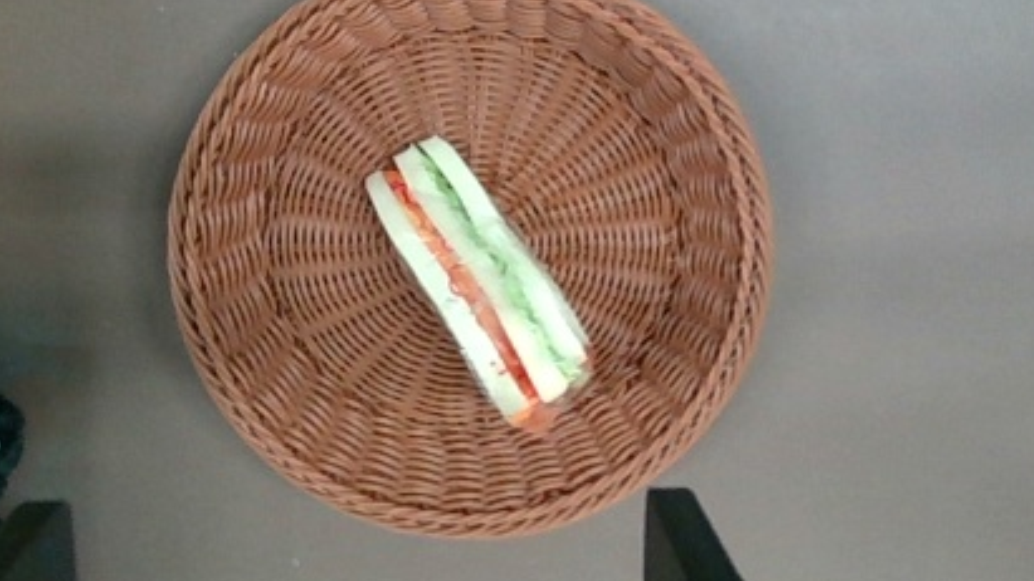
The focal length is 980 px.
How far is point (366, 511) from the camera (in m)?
0.499
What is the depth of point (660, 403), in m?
0.507
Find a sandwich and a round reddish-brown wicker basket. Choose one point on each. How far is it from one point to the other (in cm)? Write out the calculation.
Sandwich: at (476, 282), depth ≈ 44.5 cm
Round reddish-brown wicker basket: at (285, 363), depth ≈ 51.6 cm
Gap across the image ≈ 11.5 cm
Depth gap = 51.6 - 44.5 = 7.1 cm
Straight-line distance = √(gap across the image² + depth gap²) = √(11.5² + 7.1²) = 13.5 cm
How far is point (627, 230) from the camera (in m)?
0.520
